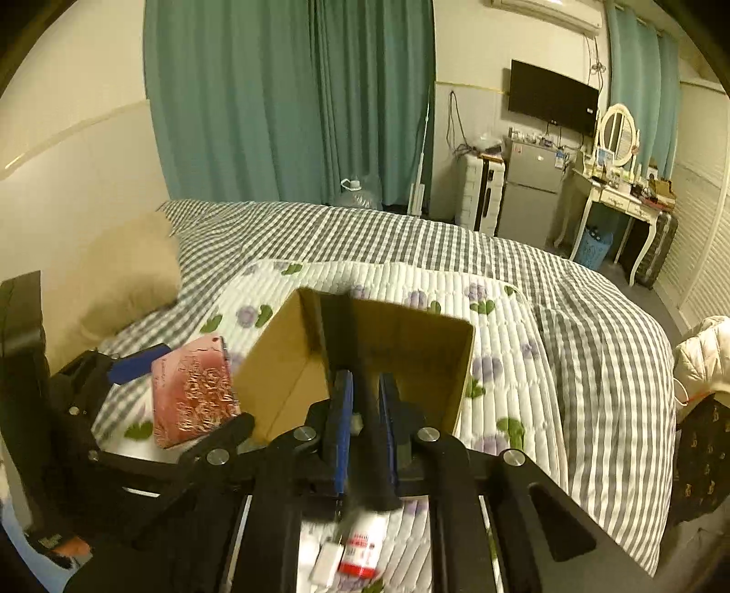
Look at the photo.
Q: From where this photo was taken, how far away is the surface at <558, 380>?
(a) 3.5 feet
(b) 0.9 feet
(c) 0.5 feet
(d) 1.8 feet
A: b
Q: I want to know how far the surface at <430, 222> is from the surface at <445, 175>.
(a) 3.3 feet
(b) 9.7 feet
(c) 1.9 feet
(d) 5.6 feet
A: d
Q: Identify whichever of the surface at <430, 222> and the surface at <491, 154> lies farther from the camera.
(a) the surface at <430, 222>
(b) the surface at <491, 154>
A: b
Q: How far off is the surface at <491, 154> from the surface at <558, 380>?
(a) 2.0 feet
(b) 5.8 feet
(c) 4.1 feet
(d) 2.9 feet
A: b
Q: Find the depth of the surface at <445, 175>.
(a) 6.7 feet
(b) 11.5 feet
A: a
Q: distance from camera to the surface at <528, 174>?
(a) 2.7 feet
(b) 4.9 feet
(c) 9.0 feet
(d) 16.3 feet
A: b
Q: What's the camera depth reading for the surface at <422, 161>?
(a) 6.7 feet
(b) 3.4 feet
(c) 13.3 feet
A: a
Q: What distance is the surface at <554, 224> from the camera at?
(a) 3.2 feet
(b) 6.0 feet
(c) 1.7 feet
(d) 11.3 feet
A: b
